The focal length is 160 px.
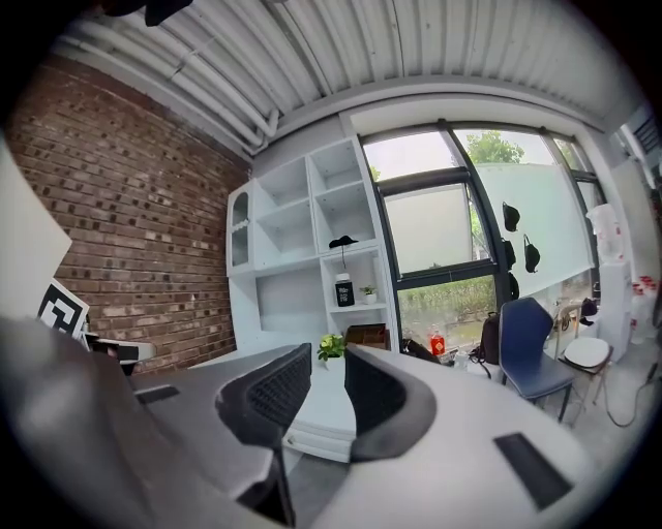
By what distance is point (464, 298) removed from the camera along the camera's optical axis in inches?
39.66

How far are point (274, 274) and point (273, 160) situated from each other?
115.0 centimetres

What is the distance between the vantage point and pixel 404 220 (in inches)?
49.34

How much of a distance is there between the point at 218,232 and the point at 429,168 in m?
1.897

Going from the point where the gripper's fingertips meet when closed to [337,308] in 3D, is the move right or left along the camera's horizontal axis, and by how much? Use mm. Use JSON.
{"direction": "right", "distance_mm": 46}

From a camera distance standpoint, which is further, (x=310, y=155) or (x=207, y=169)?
(x=207, y=169)

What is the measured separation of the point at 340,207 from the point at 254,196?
0.561m

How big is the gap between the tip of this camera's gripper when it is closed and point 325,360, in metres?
0.558

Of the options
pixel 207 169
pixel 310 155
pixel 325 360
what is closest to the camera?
pixel 325 360

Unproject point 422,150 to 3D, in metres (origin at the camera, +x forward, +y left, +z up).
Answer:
(1.192, -0.921, 1.162)

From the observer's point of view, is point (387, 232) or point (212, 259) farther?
point (387, 232)

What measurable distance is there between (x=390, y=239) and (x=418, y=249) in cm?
28.0

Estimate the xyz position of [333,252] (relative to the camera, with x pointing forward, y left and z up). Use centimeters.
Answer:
(69.4, -1.9, 6.7)

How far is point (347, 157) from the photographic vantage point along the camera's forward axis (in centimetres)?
83.4

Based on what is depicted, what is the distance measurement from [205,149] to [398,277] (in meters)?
1.888

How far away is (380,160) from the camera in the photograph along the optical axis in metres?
1.325

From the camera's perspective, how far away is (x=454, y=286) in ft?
3.418

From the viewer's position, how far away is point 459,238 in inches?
43.34

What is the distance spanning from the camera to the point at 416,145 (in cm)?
121.5

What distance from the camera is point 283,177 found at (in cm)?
94.4

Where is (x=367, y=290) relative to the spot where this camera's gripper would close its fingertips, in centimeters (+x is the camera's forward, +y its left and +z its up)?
(56.2, -17.6, -4.9)

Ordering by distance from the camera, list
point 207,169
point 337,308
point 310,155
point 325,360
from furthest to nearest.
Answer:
point 207,169 → point 310,155 → point 337,308 → point 325,360

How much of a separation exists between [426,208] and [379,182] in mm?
479

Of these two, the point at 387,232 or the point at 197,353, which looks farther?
the point at 387,232

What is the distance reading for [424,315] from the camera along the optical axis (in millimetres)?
1122

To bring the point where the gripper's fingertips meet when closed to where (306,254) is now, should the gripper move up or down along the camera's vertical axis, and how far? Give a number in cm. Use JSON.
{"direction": "up", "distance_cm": 13.9}

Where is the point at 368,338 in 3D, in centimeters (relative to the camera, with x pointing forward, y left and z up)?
(66.2, -17.9, -32.1)
